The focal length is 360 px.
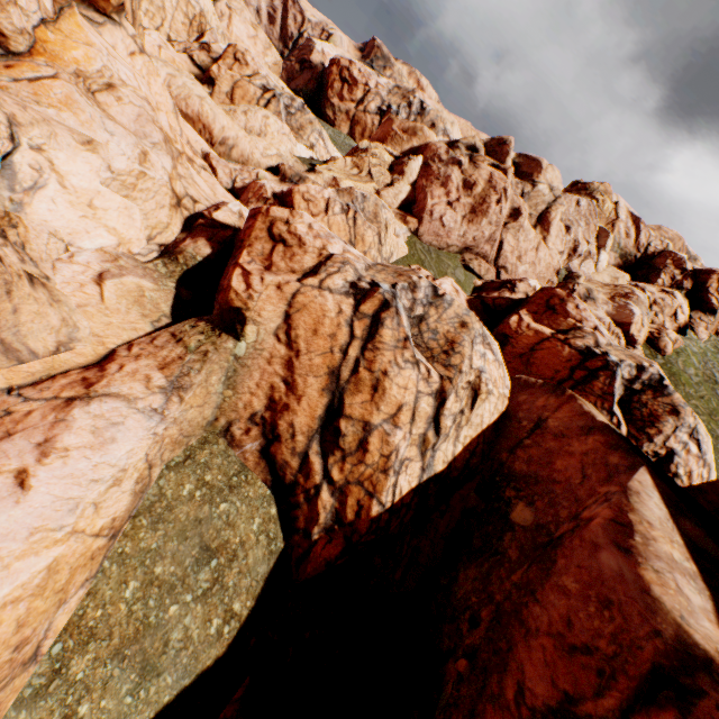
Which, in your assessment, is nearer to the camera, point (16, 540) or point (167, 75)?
point (16, 540)

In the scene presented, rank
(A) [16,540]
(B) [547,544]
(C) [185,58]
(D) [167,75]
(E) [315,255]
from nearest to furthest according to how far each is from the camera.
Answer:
(A) [16,540] → (B) [547,544] → (E) [315,255] → (D) [167,75] → (C) [185,58]

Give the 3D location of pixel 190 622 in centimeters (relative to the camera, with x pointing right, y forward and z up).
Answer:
(-390, 829, -607)

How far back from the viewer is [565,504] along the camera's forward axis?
10836mm

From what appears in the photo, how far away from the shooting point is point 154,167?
12.5 metres

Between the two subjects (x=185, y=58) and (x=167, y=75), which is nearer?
(x=167, y=75)

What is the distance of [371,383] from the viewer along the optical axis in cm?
1099

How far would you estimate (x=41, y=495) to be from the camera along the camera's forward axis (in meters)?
6.80

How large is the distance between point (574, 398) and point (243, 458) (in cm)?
1238

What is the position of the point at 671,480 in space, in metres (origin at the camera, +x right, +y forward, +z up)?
(10.34, 11.92, -4.01)

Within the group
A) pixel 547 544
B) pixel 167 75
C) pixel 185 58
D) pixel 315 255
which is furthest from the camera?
pixel 185 58

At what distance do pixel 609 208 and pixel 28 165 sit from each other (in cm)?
4520

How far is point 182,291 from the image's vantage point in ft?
40.4

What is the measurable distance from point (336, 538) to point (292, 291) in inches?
295

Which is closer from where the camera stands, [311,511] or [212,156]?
[311,511]

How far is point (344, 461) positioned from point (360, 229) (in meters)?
12.2

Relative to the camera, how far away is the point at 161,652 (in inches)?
305

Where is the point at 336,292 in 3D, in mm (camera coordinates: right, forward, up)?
(-743, 11594, 2156)

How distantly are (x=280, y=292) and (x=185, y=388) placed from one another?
397cm

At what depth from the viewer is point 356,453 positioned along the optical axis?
10680mm

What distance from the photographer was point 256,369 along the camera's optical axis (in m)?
10.9

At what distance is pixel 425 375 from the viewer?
11.5 meters

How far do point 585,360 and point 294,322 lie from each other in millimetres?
13756
